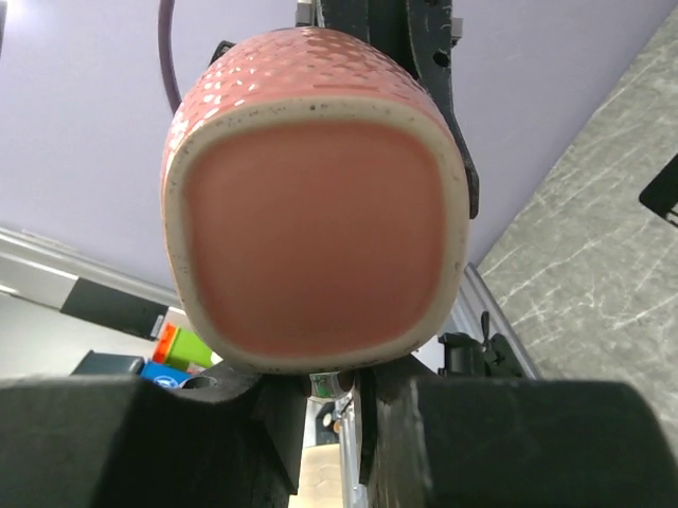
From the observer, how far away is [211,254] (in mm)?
76

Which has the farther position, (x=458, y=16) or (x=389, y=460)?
(x=458, y=16)

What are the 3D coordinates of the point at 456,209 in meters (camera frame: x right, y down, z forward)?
(0.020, -0.008, 0.076)

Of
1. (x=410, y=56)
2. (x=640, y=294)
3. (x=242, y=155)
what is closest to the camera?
(x=242, y=155)

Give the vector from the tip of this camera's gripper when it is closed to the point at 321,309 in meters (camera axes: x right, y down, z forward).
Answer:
(0.000, -0.007, -0.068)

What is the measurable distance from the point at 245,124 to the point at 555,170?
0.761m

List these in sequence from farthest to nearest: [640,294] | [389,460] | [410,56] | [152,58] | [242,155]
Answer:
[152,58] > [640,294] > [410,56] > [242,155] > [389,460]

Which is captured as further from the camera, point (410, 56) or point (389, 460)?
point (410, 56)

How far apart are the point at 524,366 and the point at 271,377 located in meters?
0.623

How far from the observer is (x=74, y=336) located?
2982 mm

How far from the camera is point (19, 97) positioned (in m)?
0.625

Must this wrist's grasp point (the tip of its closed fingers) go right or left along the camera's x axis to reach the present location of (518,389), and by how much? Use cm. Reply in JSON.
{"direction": "right", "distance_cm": 1.9}

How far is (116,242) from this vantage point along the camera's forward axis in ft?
2.479

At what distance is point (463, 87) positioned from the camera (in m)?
0.668

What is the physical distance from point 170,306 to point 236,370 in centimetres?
82.0

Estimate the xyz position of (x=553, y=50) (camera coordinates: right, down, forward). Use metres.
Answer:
(0.324, -0.317, 0.645)

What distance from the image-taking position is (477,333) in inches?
28.97

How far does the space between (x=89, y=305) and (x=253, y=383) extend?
3.305 feet

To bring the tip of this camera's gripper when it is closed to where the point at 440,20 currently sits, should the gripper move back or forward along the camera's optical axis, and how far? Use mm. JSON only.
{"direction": "forward", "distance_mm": 30}

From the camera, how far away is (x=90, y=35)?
1.932 feet

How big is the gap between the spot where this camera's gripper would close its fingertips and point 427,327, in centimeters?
6.7

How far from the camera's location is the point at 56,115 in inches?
25.20

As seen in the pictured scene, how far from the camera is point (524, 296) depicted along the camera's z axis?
67.1cm

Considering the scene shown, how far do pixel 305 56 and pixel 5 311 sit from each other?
3.750m

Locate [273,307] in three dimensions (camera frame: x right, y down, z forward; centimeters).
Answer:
(-1.4, 1.1, 8.1)

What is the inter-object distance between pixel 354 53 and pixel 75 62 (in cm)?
70.0

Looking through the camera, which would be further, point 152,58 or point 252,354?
point 152,58
